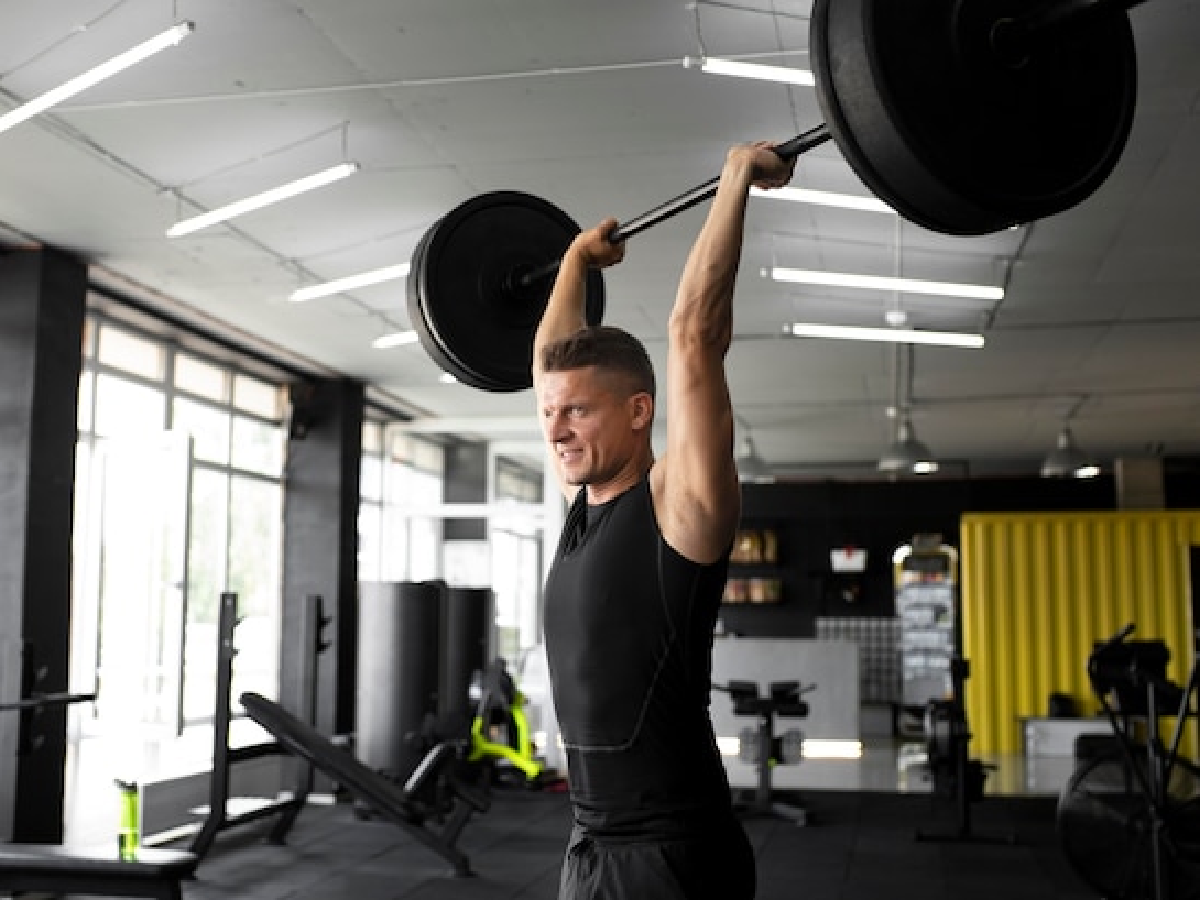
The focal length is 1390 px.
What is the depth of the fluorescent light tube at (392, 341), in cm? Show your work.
Endpoints: (372, 345), (417, 335)
Actual size ≈ 22.3 cm
Size in pixels = √((417 − 372)² + (345 − 335)²) = 46 px
Distance from the camera = focal length × actual size / size in pixels = 1390 × 22.3 / 46 = 673.8 cm
